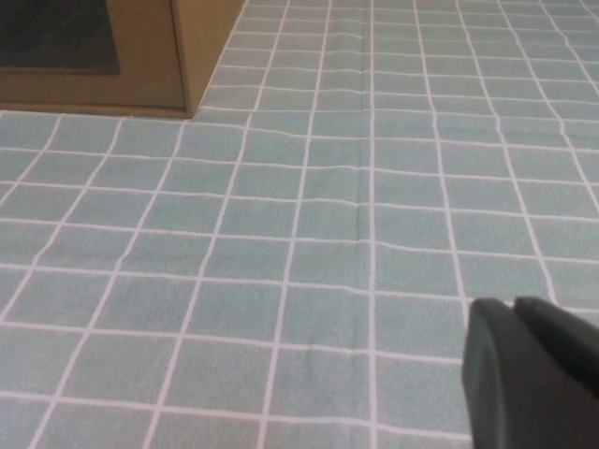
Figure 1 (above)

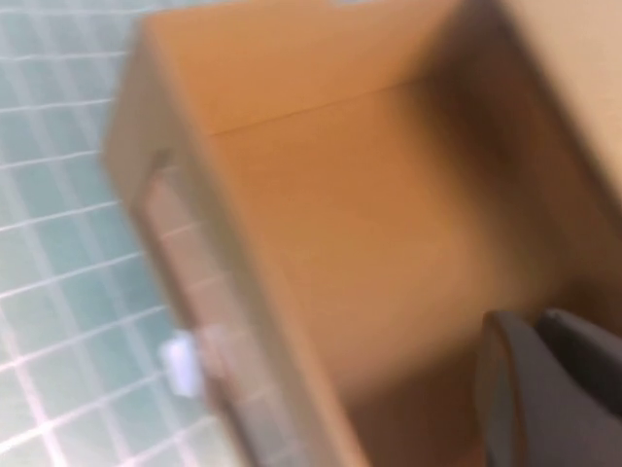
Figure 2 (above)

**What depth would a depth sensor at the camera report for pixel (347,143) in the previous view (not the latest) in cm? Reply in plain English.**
42.2 centimetres.

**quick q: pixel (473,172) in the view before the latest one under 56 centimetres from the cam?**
yes

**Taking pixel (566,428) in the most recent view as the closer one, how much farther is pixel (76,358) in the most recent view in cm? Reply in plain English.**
Pixel (76,358) in the most recent view sits 35.0 centimetres further back.

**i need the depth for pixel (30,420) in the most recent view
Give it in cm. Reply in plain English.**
It's roughly 38.9 centimetres from the lens.

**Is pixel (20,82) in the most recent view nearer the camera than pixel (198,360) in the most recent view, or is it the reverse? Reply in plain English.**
pixel (198,360) in the most recent view

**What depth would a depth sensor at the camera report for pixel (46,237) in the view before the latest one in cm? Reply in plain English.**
34.5 centimetres or so.

